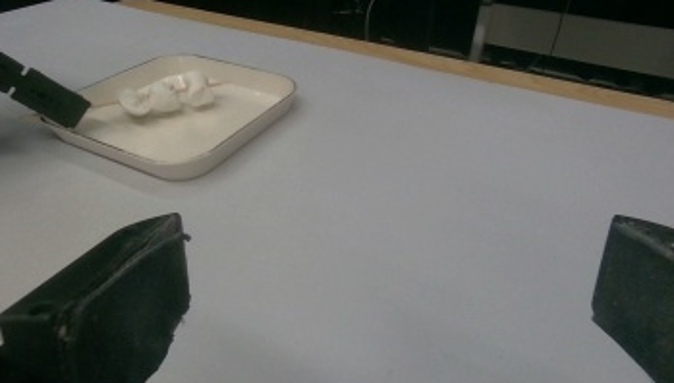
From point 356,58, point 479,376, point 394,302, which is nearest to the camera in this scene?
point 479,376

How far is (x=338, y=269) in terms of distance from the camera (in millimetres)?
216

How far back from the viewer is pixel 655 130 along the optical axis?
33.7 cm

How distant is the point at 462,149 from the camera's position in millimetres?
309

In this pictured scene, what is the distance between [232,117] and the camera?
0.34m

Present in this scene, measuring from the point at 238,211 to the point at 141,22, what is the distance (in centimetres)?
41.0

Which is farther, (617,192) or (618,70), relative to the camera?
(618,70)

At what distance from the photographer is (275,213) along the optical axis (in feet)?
0.82

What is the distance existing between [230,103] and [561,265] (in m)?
0.28

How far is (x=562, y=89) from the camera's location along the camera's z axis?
0.43m

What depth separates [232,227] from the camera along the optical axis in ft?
0.79

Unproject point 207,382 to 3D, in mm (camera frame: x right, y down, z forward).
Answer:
(-52, 77, 168)

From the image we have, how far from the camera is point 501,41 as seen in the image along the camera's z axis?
1.64 meters

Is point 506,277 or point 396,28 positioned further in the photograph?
point 396,28

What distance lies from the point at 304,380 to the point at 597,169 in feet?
0.82

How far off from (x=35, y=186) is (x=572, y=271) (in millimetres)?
322

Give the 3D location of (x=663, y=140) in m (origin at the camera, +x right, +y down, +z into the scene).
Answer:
(0.258, -0.040, 0.325)

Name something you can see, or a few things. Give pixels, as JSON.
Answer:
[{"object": "tray", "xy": [228, 136]}]
